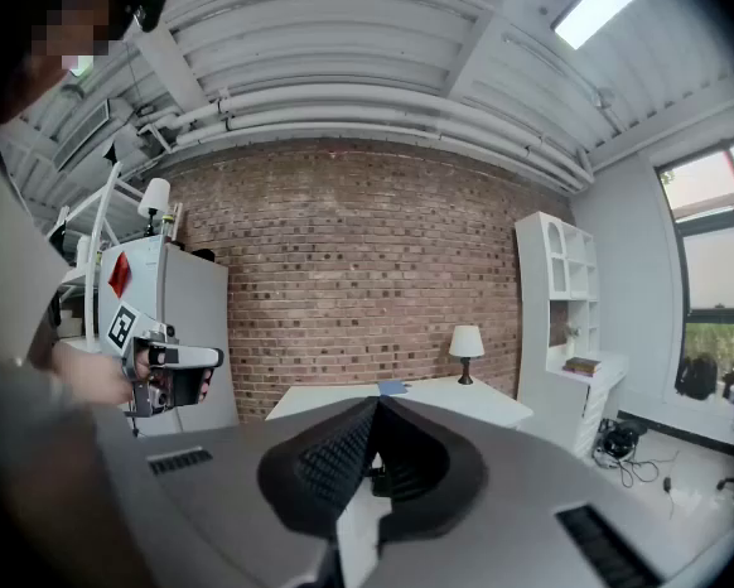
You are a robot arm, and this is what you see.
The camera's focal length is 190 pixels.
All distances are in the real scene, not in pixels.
Operator: What's the spatial distance between the point at (529,280) and the point at (300,365)? Answer in a sentence.
Robot: They're about 175.4 cm apart.
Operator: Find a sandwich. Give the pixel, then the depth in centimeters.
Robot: No sandwich in view, so I can't say.
Operator: Give me the range from the camera to the point at (358,376). Tell me briefly.
Robot: Depth: 115.5 cm.
Operator: Give the pixel coordinates of a lamp.
Robot: (466,351)
